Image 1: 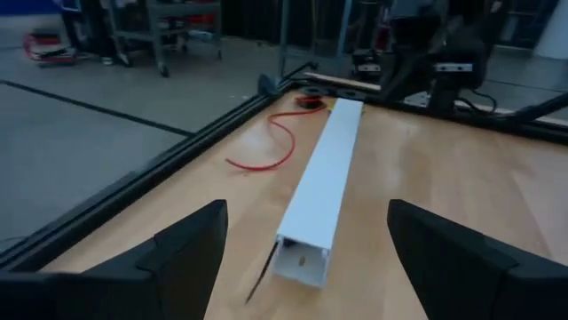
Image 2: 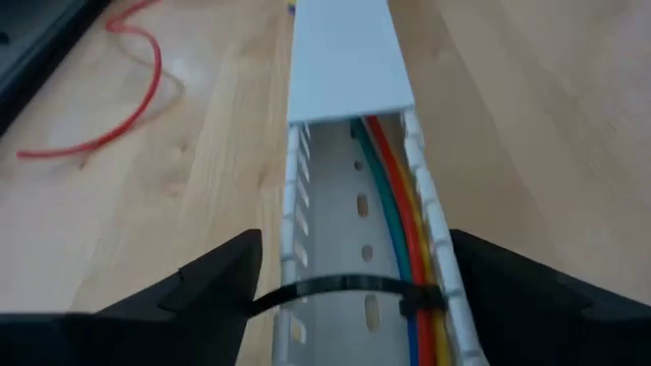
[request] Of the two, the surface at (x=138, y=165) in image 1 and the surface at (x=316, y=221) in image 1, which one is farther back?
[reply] the surface at (x=138, y=165) in image 1
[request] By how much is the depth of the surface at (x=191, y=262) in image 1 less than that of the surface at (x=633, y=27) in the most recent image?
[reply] 13.1 centimetres
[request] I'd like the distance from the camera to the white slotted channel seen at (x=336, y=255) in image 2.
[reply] roughly 14.5 centimetres
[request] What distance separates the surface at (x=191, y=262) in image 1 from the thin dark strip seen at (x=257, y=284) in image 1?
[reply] roughly 21.6 centimetres
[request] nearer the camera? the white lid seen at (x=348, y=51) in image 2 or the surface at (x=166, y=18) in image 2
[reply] the white lid seen at (x=348, y=51) in image 2
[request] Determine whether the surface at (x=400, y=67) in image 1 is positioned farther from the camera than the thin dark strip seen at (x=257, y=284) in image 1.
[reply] yes
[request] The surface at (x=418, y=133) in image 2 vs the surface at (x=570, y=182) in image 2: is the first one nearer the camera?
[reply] yes
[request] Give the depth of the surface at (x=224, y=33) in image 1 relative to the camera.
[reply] roughly 472.2 centimetres
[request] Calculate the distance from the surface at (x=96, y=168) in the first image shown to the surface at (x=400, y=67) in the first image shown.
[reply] roughly 173.8 centimetres
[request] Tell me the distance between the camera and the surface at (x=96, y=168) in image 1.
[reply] roughly 161.3 centimetres
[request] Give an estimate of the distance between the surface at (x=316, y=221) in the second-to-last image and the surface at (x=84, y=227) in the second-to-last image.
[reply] roughly 24.2 centimetres
